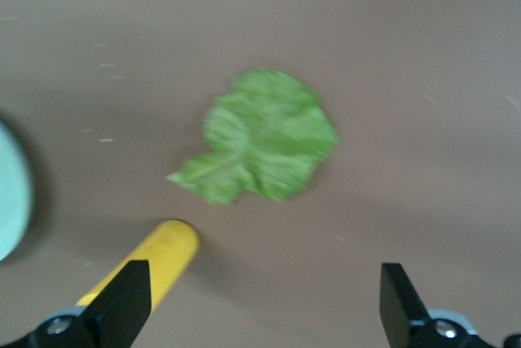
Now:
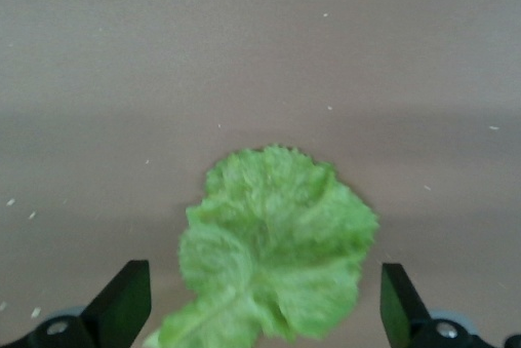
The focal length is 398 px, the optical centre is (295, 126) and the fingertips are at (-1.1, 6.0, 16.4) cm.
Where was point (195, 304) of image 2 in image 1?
[207, 156]
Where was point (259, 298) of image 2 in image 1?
[247, 167]
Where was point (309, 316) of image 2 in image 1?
[276, 183]
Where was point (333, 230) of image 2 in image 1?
[304, 135]
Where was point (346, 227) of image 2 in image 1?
[313, 135]
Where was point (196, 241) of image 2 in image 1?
[217, 117]
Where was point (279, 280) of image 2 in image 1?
[262, 158]
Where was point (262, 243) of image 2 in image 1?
[257, 132]
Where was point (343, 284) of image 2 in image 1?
[301, 168]
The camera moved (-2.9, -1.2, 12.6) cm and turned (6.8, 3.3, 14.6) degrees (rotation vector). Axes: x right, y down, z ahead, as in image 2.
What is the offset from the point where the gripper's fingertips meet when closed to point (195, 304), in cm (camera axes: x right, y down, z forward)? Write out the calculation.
Match in image 1: (207, 156)
Lens distortion: small
With the camera's turn undone = (207, 156) rotated by (-6.8, -3.3, -14.6) degrees = (198, 230)
Parallax in y = 230 - 304 = -74 px
Pixels from centre = 230 - 126 = 104 px
Depth = (focal length · move down - pixels from centre · move ahead) / parallax = (398 · (-1.2) - 104 · 12.6) / (-74) = (-477.6 - 1310.4) / (-74) = -1788 / (-74) = 24.2 cm
Right of the camera = (x - centre x) · depth / focal length = (195 - 295) · 24.2 / 398 = -6.1 cm
Down from the camera = (y - centre y) · depth / focal length = (304 - 126) · 24.2 / 398 = 10.8 cm
From the fingertips = (right, down, depth) - fingertips = (-6.1, 10.8, 24.2) - (-1.1, 6.0, 16.4) = (-5.0, 4.8, 7.8) cm
Between the fingers? no
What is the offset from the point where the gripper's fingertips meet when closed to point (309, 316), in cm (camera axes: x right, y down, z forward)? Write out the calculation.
Match in image 1: (276, 183)
Lens distortion: small
With the camera's turn undone = (276, 183) rotated by (-6.8, -3.3, -14.6) degrees = (274, 238)
Parallax in y = 238 - 316 = -78 px
Pixels from centre = 238 - 126 = 112 px
Depth = (focal length · move down - pixels from centre · move ahead) / parallax = (398 · (-1.2) - 112 · 12.6) / (-78) = (-477.6 - 1411.2) / (-78) = -1888.8 / (-78) = 24.2 cm
Right of the camera = (x - centre x) · depth / focal length = (309 - 295) · 24.2 / 398 = 0.9 cm
Down from the camera = (y - centre y) · depth / focal length = (316 - 126) · 24.2 / 398 = 11.6 cm
From the fingertips = (right, down, depth) - fingertips = (0.9, 11.6, 24.2) - (-1.1, 6.0, 16.4) = (2.0, 5.6, 7.8) cm
Between the fingers? no
